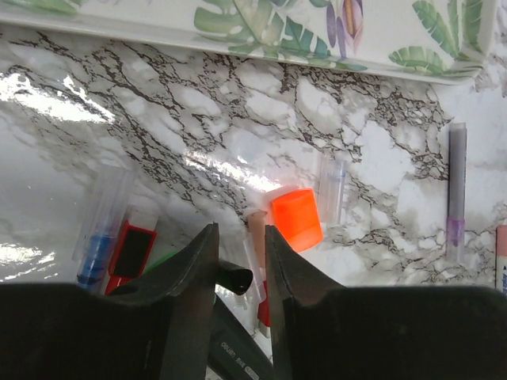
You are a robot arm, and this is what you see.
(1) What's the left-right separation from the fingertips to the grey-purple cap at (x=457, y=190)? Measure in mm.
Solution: 174 mm to the right
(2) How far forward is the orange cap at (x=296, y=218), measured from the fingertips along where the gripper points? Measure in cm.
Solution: 1.9 cm
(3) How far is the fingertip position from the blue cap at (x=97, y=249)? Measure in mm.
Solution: 64 mm
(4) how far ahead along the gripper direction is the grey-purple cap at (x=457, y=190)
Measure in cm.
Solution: 8.5 cm
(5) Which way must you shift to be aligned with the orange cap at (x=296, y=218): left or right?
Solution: right
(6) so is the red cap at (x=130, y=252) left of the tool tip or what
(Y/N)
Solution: Y
